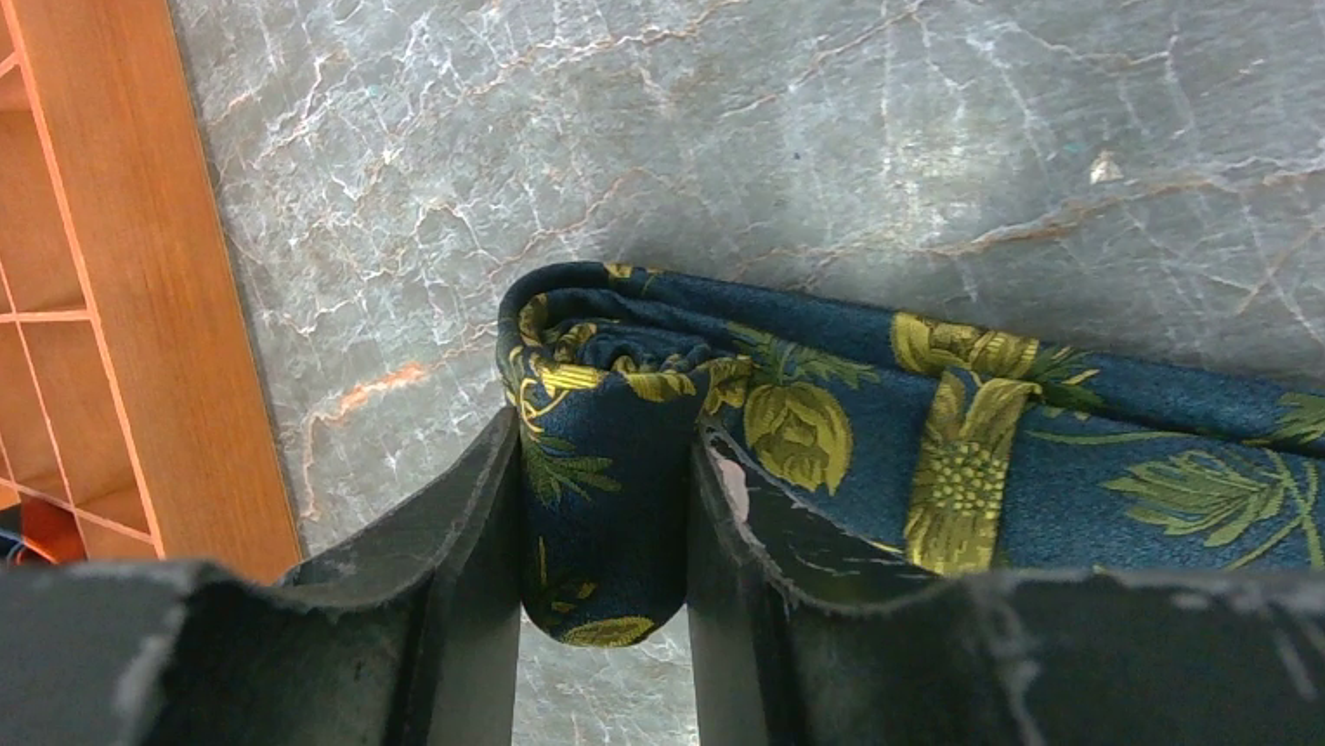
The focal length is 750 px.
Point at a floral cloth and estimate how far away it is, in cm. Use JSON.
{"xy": [994, 450], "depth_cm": 11.8}
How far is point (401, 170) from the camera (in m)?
0.213
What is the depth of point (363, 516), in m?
0.269
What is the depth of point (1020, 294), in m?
0.126
